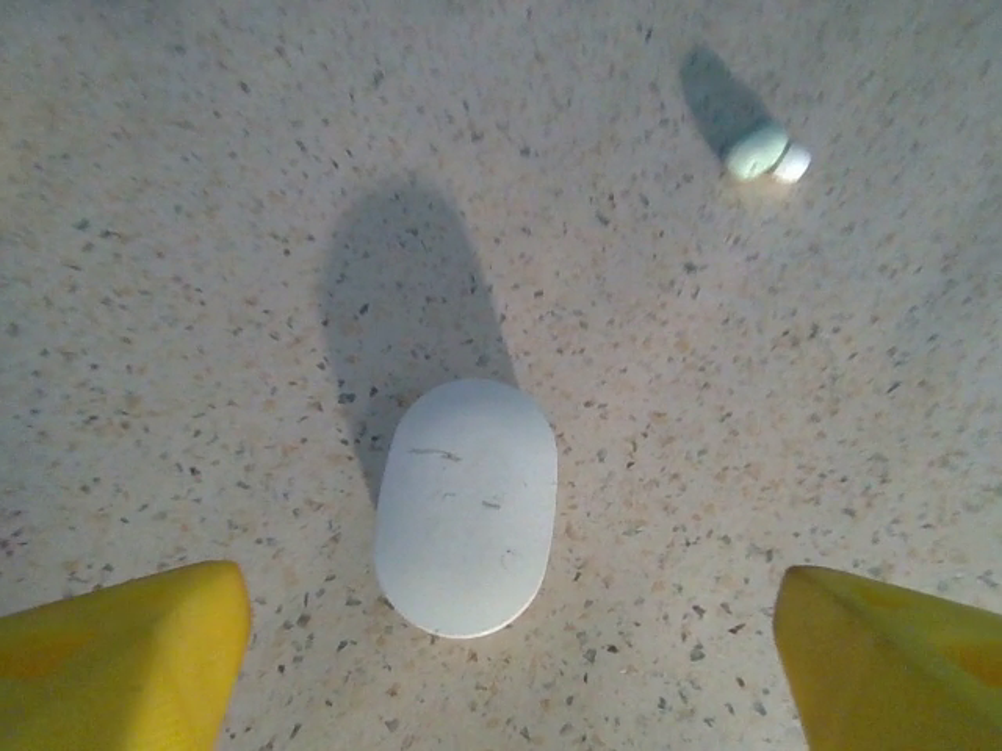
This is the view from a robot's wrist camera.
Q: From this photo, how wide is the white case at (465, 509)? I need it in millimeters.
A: 40mm.
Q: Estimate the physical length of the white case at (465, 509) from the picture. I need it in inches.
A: 2.3in.
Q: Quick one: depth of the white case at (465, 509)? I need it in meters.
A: 0.135m.
